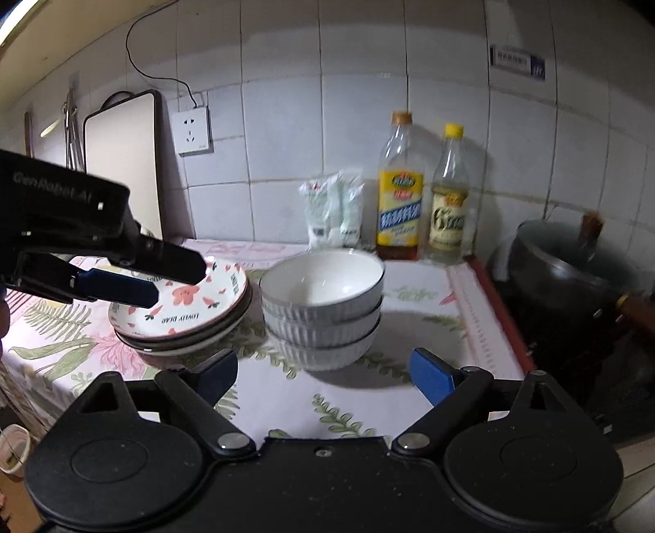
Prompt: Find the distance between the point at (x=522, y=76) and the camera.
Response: approximately 36.2 centimetres

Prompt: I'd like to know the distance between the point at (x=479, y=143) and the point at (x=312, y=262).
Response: approximately 38.6 centimetres

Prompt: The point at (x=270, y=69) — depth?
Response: approximately 44.8 centimetres

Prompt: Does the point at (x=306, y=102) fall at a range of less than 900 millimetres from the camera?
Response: yes

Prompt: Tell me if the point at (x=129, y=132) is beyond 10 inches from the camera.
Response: yes

